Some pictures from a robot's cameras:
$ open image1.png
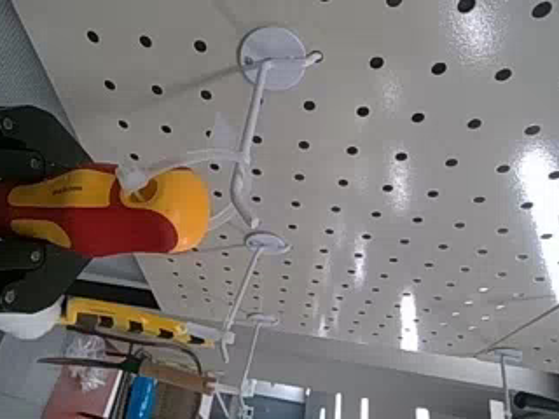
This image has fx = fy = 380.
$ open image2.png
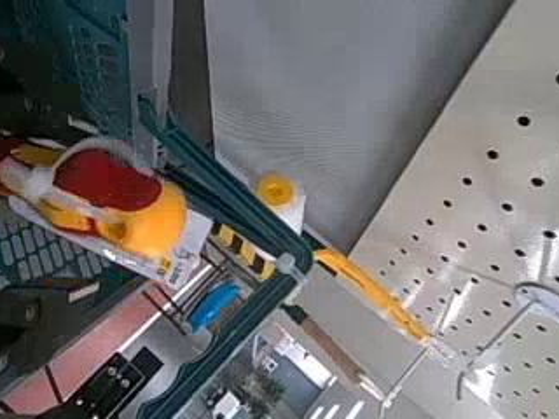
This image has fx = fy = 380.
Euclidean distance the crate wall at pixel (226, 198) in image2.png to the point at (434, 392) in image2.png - 201.4 centimeters
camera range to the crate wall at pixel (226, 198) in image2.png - 19.5 centimeters
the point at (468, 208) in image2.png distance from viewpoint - 27.9 centimeters
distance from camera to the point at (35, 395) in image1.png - 178.0 centimeters
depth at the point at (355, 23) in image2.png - 28.0 centimeters
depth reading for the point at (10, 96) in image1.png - 27.0 centimeters
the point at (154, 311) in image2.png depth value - 290.1 centimeters
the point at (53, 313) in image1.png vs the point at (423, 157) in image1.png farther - the point at (53, 313) in image1.png
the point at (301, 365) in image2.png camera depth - 378.7 centimeters
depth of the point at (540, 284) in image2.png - 28.0 centimeters
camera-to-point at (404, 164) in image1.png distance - 23.6 centimeters
